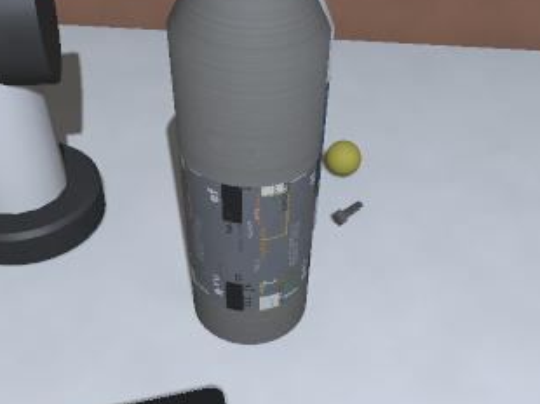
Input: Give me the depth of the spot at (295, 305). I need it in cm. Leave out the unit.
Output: 48.7
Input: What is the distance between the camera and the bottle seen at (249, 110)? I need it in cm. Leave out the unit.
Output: 35.4
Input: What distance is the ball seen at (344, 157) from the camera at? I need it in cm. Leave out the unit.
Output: 61.8
